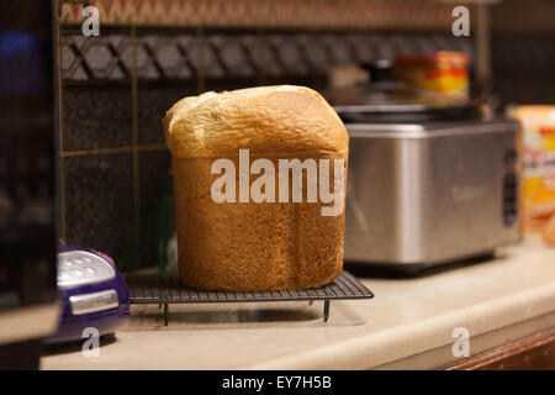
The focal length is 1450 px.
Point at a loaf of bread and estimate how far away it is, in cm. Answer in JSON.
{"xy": [242, 219], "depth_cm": 116.7}
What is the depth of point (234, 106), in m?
1.17
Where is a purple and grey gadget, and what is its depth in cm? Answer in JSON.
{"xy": [89, 294], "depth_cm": 107.5}
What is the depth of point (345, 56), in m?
1.61
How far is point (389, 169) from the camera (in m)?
1.32
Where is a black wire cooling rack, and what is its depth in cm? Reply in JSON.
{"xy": [193, 295], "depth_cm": 115.1}
